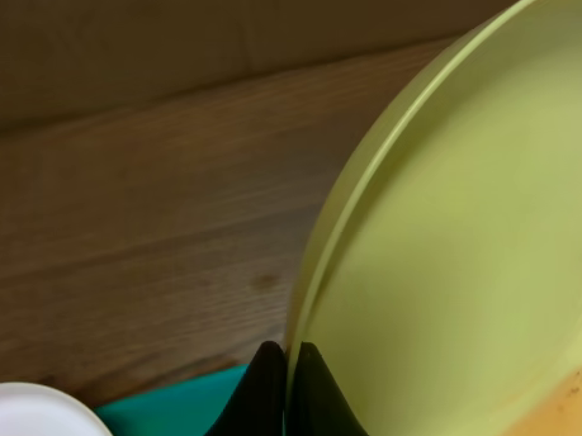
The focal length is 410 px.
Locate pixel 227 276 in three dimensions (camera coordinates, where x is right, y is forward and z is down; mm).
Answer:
(-52, 340, 49)

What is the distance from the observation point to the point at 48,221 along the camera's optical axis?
1.224 feet

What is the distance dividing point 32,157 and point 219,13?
0.23 metres

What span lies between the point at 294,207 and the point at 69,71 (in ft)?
0.79

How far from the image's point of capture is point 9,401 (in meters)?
0.28

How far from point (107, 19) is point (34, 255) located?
0.21 metres

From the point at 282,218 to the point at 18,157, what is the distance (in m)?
0.28

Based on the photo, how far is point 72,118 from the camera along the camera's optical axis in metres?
0.42

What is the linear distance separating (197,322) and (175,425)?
0.07 meters

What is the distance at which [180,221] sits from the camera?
0.36m

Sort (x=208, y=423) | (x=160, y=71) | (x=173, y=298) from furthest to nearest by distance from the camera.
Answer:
(x=160, y=71) > (x=173, y=298) > (x=208, y=423)

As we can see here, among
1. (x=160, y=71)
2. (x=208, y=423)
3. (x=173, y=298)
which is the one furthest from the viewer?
(x=160, y=71)

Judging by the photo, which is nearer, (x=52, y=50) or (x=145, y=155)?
(x=52, y=50)

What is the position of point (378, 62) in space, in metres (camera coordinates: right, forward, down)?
(0.092, 0.432, -0.163)

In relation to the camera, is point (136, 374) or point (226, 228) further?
point (226, 228)

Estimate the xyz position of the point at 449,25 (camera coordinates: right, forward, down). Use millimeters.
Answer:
(163, 423, -198)

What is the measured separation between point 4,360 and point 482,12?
537 millimetres

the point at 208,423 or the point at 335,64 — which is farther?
the point at 335,64

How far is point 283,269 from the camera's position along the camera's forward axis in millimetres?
341

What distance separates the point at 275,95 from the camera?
422 mm

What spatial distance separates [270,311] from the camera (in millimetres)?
326

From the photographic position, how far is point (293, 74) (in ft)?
1.42

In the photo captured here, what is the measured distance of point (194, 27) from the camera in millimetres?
357
